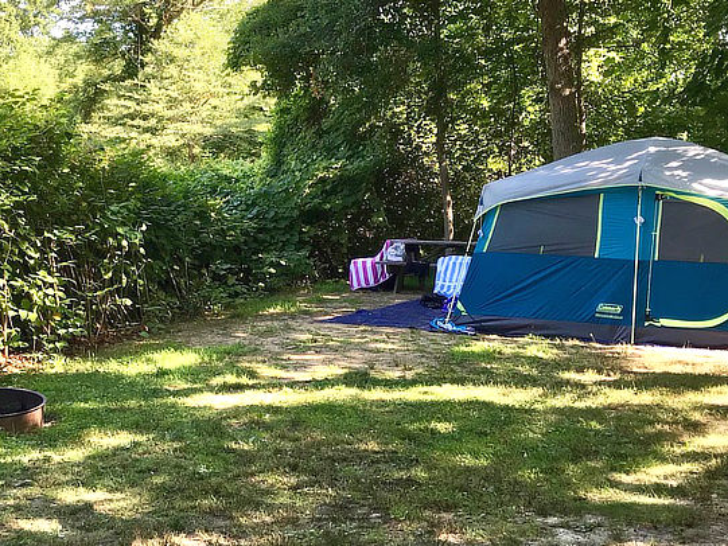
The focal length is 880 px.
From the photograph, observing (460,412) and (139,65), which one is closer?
(460,412)

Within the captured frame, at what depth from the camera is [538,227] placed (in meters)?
7.19

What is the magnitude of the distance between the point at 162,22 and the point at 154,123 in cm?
303

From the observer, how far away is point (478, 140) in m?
12.7

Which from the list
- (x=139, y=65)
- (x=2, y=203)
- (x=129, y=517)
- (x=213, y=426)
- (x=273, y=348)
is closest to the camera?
(x=129, y=517)

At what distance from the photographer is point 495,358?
20.0 feet

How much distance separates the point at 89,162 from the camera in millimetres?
6850

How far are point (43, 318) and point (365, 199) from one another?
689cm

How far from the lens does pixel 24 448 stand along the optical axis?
365 centimetres

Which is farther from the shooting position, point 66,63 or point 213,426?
point 66,63

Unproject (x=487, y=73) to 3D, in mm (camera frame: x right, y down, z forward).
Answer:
(1665, -2708, 12034)

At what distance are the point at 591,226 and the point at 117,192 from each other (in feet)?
12.5

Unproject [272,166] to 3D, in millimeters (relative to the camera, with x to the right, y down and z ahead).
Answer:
(-1428, -1662, 13567)

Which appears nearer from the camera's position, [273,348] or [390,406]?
[390,406]

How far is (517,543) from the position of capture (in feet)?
8.74

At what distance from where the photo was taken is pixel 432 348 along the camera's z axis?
6475 mm

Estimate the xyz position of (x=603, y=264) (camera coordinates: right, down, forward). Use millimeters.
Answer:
(1830, -67, 6881)

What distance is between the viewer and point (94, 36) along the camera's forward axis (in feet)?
71.6

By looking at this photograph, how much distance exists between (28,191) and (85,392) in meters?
1.82

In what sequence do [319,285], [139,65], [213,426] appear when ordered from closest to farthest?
[213,426] < [319,285] < [139,65]

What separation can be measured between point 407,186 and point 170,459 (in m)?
9.45

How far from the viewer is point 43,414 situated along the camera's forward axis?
13.5ft

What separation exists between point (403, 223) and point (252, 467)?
372 inches
